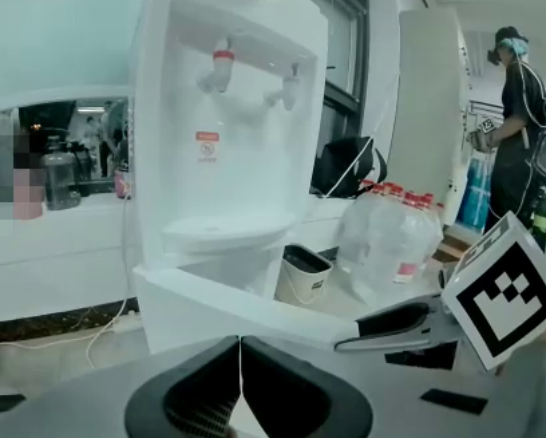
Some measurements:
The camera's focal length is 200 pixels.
Prompt: Estimate the camera's range to the spot at (x=341, y=252). In metres, please. Number only.
Response: 1.165

Prompt: Which is at a greater distance from the camera, the spot at (x=266, y=296) or the spot at (x=355, y=288)?
Response: spot at (x=355, y=288)

Prompt: At what distance from the camera does the spot at (x=301, y=264) appear? In metres, please. Number only.
Response: 0.855

Prompt: Could you estimate how far the spot at (x=343, y=334) is from the camera? In metres, please. Number only.
Response: 0.200

